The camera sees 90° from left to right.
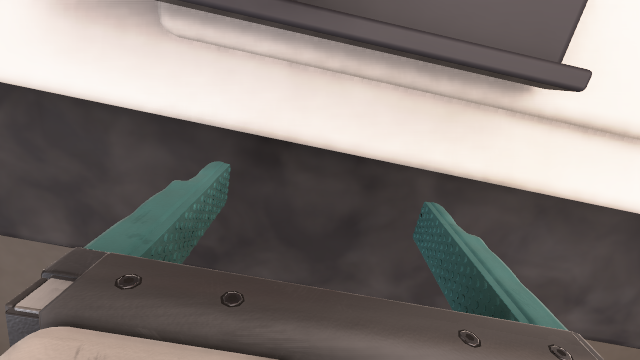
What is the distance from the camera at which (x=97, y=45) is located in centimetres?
14.9

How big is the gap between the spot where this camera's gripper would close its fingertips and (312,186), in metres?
0.030

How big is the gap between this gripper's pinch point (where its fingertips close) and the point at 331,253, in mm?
60

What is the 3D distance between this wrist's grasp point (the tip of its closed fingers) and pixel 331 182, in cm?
2.9

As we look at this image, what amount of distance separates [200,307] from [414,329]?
4.4 cm

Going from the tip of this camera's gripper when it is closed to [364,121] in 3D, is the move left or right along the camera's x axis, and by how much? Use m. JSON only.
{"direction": "right", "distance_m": 0.019}

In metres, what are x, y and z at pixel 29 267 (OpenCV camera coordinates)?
(-0.953, 0.287, 1.055)

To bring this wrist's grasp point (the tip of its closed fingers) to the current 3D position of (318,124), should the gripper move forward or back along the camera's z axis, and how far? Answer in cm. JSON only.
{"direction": "back", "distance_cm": 2.5}

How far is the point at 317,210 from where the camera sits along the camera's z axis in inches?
8.61

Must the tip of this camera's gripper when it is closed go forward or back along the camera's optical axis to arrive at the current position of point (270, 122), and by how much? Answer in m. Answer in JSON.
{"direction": "back", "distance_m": 0.026}

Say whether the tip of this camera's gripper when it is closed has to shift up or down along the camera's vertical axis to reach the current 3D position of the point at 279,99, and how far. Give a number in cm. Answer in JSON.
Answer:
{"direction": "up", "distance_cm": 5.2}

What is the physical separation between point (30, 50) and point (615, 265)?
377 millimetres

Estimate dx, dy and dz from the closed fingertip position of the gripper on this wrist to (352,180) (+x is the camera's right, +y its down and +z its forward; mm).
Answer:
(19, -12, 26)

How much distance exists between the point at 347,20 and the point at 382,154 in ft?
0.243

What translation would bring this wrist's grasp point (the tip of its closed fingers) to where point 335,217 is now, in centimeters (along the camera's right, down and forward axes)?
(0.8, 1.3, 3.5)

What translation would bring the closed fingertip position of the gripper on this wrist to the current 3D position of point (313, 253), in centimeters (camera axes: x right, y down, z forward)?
(-0.7, 4.0, 4.4)

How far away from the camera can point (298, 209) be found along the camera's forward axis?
8.61 inches

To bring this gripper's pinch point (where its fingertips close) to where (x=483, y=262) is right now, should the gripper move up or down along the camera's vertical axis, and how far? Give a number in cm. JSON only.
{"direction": "down", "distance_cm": 2.0}

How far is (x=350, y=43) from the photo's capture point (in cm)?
12.4

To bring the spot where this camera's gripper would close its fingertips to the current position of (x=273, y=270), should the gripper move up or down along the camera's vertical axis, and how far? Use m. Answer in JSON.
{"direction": "down", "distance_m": 0.053}
